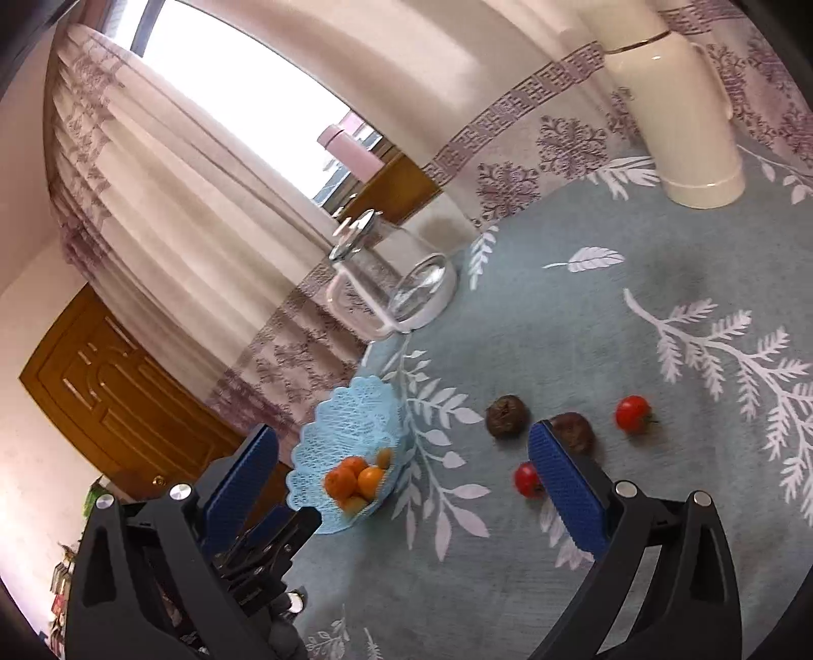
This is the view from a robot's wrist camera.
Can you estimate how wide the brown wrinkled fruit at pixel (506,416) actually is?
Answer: 40 mm
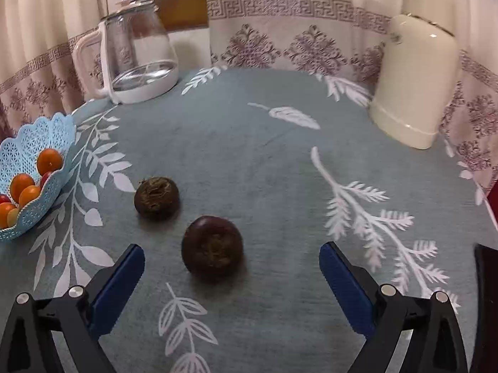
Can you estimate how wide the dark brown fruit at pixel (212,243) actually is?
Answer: 40 mm
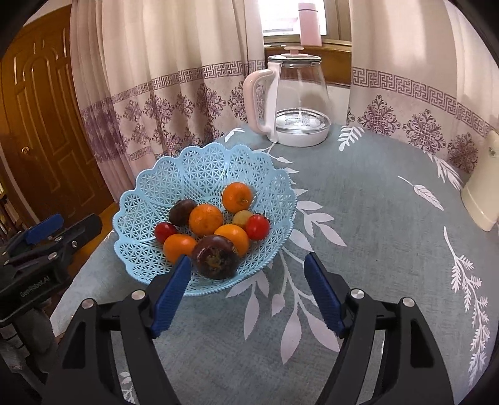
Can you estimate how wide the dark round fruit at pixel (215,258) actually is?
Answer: 41 mm
